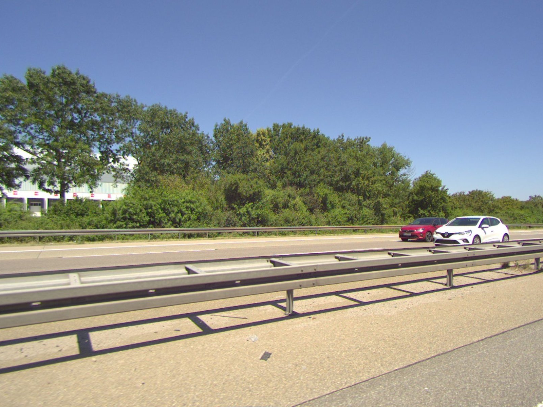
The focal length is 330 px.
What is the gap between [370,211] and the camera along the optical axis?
3624 cm

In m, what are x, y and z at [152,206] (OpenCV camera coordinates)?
(-8.26, 0.20, 22.86)

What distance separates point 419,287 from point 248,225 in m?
19.0

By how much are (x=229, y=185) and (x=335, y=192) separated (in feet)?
44.7

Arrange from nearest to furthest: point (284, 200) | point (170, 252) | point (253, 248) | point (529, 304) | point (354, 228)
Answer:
point (529, 304), point (170, 252), point (253, 248), point (284, 200), point (354, 228)

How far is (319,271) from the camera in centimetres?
462

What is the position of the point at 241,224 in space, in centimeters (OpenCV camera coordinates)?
(-221, 152, 2459)

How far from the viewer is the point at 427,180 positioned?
4312 centimetres

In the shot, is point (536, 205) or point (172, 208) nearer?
point (172, 208)

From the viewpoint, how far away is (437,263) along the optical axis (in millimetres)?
6146

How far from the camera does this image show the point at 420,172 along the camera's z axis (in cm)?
4953

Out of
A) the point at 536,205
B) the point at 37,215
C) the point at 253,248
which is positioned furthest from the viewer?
the point at 536,205

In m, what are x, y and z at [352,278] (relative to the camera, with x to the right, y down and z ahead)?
(1.19, 1.06, 4.95)

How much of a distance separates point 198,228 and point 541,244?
1828 cm

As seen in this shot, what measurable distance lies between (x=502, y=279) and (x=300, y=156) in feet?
94.7

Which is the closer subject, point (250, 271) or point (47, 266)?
point (250, 271)

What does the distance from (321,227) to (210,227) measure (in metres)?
12.5

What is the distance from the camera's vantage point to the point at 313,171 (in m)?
34.6

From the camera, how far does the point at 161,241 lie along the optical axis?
18.4m

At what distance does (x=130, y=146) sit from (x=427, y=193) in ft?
117

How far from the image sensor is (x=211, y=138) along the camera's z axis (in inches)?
1693

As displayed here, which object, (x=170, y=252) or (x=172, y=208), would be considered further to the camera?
(x=172, y=208)

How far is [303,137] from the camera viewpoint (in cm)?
4772
